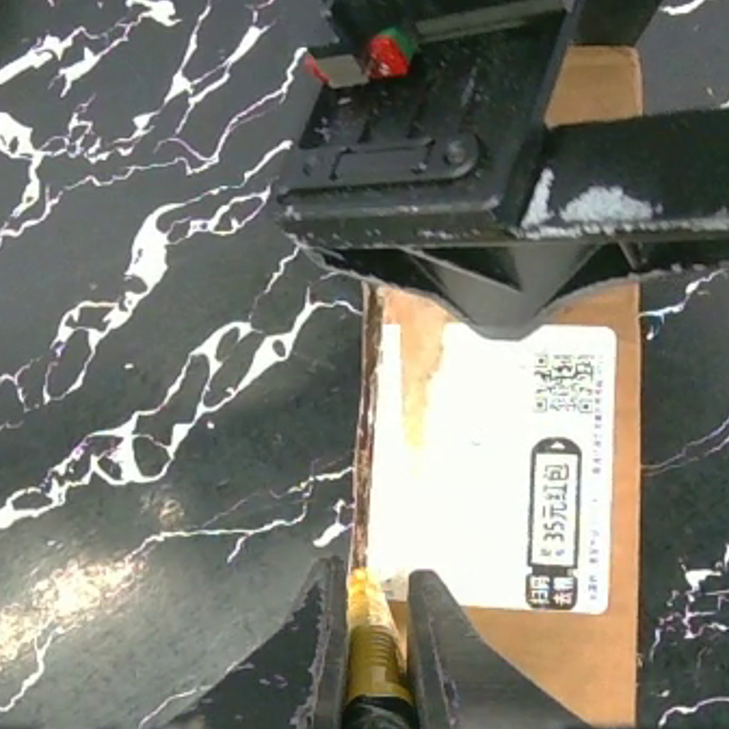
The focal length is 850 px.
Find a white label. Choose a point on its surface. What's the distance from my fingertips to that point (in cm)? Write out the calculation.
Where the fingertips would meet: pixel (381, 582), depth: about 14.9 cm
White label: pixel (500, 505), depth: about 22.1 cm
Ahead = object depth - fingertip depth = 22.1 - 14.9 = 7.2 cm
Right of the fingertips: about 3.0 cm
Down from the fingertips: about -1.1 cm
Straight-line distance = sqrt(ahead^2 + right^2 + down^2) = sqrt(7.2^2 + 3.0^2 + (-1.1)^2) = 7.9 cm
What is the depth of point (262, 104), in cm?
32.8
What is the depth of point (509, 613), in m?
0.218
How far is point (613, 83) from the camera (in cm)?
23.2
